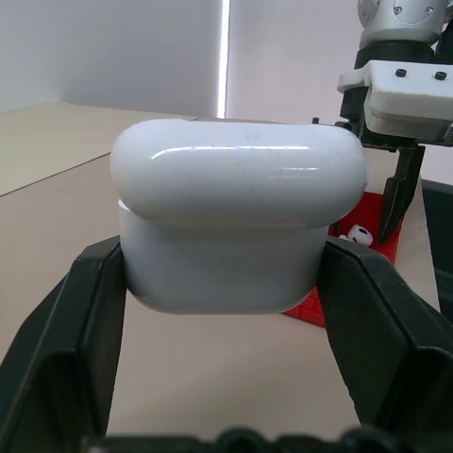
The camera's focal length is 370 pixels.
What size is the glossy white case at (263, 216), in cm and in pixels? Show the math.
Real size ≈ 4.7 cm
Edges: (120, 216), (343, 216)
Size in the image = 343 - 120 = 223 px
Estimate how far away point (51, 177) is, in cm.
41.7
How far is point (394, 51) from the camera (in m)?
0.243
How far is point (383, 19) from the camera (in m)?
0.245
